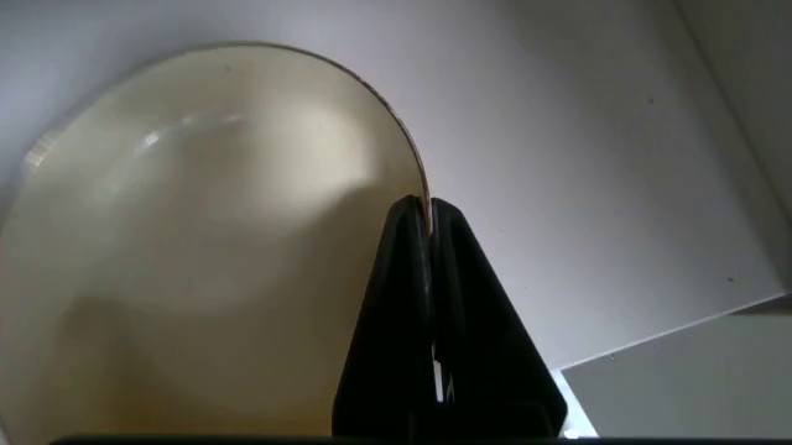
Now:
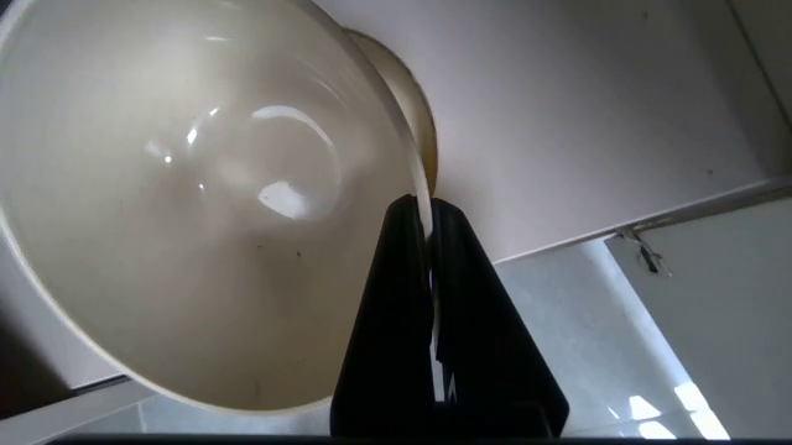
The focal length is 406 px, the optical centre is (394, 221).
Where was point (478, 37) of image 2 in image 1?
[461, 87]
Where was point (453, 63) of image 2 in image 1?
[431, 114]
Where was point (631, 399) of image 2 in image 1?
out of view
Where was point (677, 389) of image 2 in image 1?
out of view
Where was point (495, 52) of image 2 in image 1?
[483, 107]
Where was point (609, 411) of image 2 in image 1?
out of view
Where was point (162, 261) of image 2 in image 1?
out of view
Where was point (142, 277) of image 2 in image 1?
out of view
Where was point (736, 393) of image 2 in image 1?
out of view
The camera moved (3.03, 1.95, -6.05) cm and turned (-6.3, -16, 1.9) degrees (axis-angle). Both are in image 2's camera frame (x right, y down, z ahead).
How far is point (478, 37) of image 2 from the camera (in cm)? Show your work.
Match in image 1: (461, 87)
Lens distortion: small
Corrected for the turn = (461, 87) rotated by (6.3, 16, -1.9) degrees = (587, 15)
Disparity in x = 587 - 478 = 109 px
Pixels from centre = 587 - 394 = 193 px
Depth = (focal length * move right - pixels from centre * move ahead) / disparity = (406 * 3.03 - 193 * (-6.05)) / 109 = (1230.18 - (-1167.65)) / 109 = 2397.83 / 109 = 22.0 cm
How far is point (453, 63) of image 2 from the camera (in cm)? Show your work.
Match in image 1: (431, 114)
Lens distortion: small
Corrected for the turn = (431, 114) rotated by (6.3, 16, -1.9) degrees = (551, 52)
Disparity in x = 551 - 453 = 98 px
Pixels from centre = 551 - 394 = 157 px
Depth = (focal length * move right - pixels from centre * move ahead) / disparity = (406 * 3.03 - 157 * (-6.05)) / 98 = (1230.18 - (-949.85)) / 98 = 2180.03 / 98 = 22.2 cm
